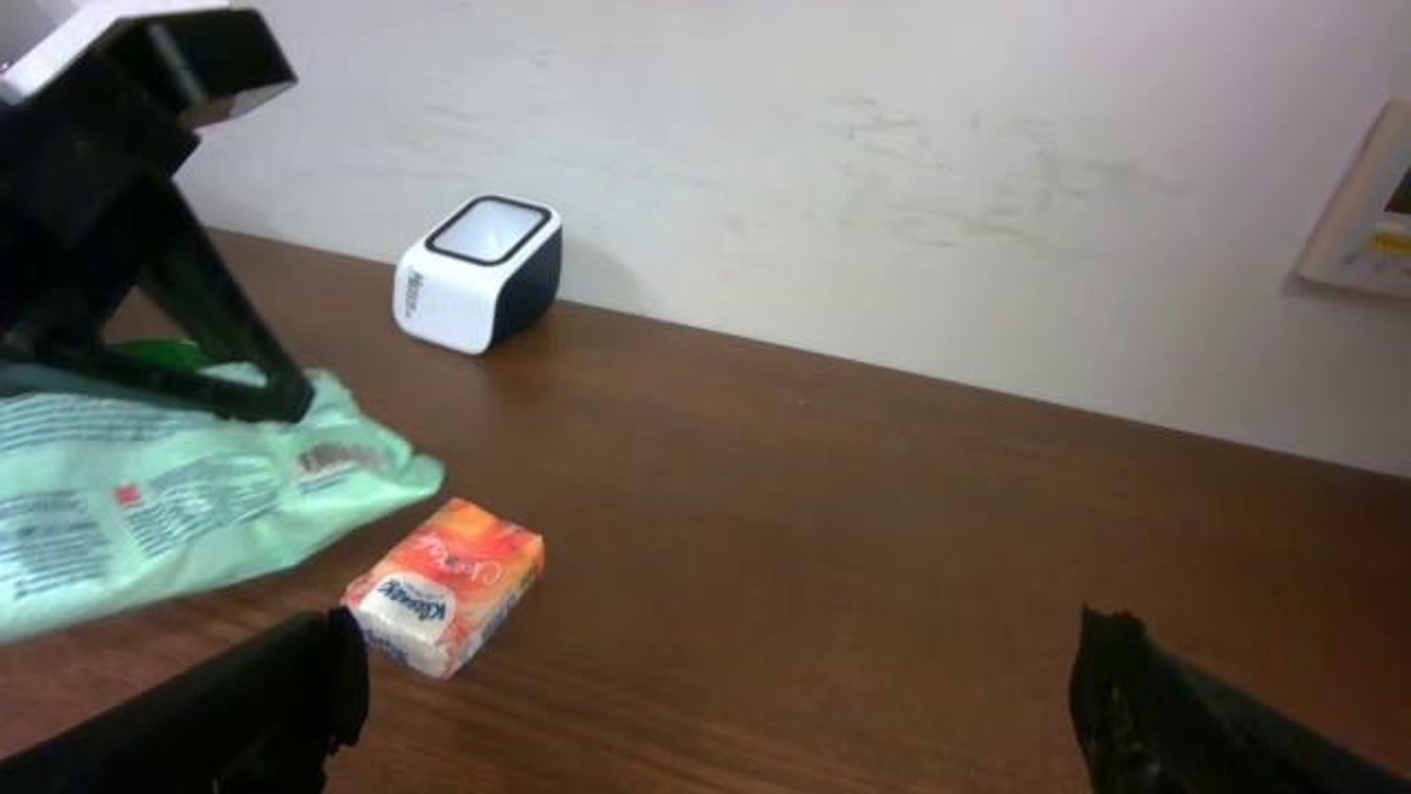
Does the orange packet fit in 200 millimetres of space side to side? yep
